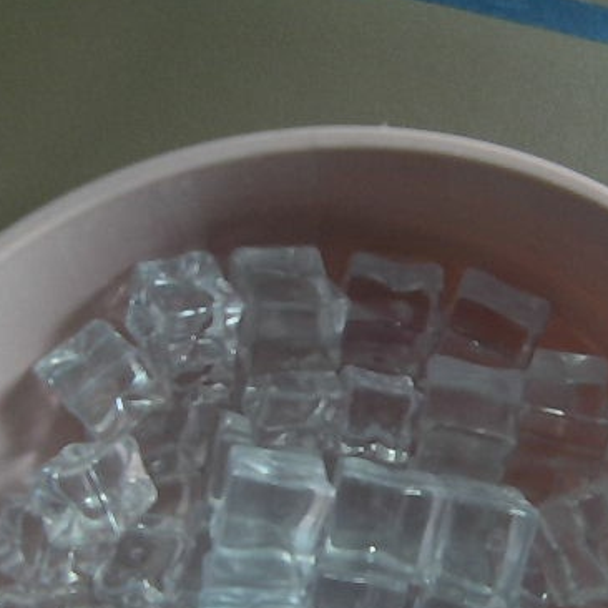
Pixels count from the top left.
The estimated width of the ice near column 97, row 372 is 2.3 centimetres.
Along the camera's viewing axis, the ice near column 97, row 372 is 16.8 centimetres out.
